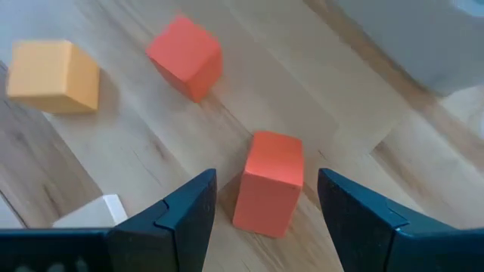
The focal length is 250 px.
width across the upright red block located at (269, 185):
3 centimeters
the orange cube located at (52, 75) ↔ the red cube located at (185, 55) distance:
7 centimeters
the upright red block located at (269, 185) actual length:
6 centimeters
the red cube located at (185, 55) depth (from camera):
13 centimeters
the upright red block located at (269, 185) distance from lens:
12 centimeters
